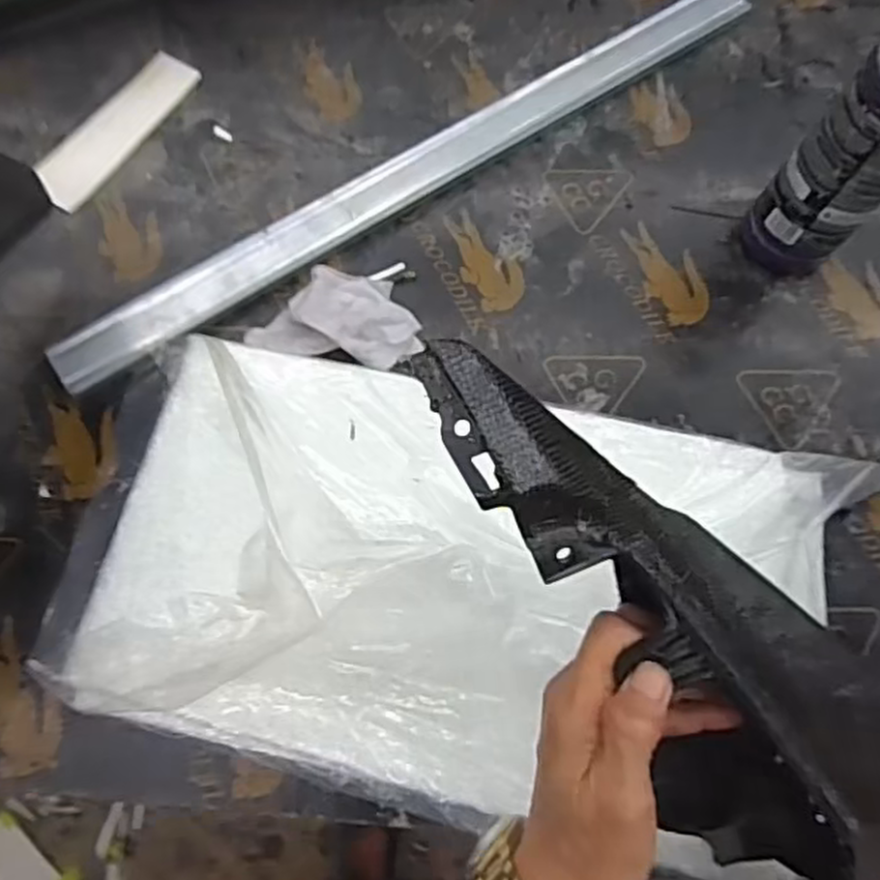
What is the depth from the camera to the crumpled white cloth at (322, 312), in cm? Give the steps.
Edge pixels: (247, 330), (411, 357)
Real span parallel to the image plane ≈ 14.5 cm
Span in pixels = √((411 - 247)² + (357 - 330)²) = 166 px
Focal length ≈ 750 px
Depth = focal length × real span / span in pixels = 750 × 14.5 / 166 = 65.5 cm
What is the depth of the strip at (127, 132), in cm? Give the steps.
Edge pixels: (48, 197), (190, 65)
Real span parallel to the image plane ≈ 19.0 cm
Span in pixels = √((190 - 48)² + (197 - 65)²) = 194 px
Depth = focal length × real span / span in pixels = 750 × 19.0 / 194 = 73.5 cm
